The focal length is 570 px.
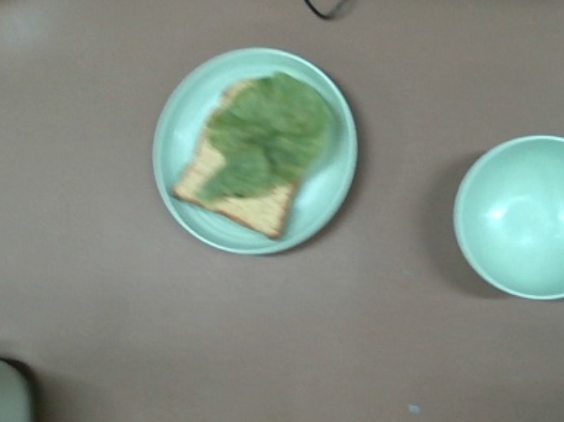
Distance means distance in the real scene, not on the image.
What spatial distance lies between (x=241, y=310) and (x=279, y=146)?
16.3 centimetres

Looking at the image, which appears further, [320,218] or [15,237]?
[15,237]

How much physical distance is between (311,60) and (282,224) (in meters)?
0.166

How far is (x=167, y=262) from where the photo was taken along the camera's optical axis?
579 millimetres

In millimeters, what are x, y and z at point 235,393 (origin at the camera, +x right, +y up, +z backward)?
(-45, -179, -546)

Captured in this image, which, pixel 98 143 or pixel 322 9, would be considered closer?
pixel 322 9

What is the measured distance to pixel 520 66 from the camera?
519 millimetres

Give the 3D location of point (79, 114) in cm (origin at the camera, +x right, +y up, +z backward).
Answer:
(-21.5, 10.2, -62.3)

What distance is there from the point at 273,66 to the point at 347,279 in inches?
8.60

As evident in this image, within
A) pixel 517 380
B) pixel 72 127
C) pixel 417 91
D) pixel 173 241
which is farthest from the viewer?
pixel 72 127

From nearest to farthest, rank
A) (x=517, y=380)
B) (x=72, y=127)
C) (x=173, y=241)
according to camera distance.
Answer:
(x=517, y=380) < (x=173, y=241) < (x=72, y=127)

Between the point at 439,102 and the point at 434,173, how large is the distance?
6.7 centimetres

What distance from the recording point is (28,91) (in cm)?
64.1

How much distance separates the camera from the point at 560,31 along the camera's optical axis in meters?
0.514

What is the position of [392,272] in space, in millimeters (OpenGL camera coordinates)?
(104, -58, -524)

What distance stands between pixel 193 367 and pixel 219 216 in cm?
15.2

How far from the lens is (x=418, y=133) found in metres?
0.534

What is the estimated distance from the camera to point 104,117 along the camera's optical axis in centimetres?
61.5

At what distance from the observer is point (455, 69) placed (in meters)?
0.533

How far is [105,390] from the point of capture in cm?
57.8

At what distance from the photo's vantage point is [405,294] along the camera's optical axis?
519 millimetres

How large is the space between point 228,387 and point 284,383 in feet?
0.184

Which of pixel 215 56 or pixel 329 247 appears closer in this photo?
pixel 329 247
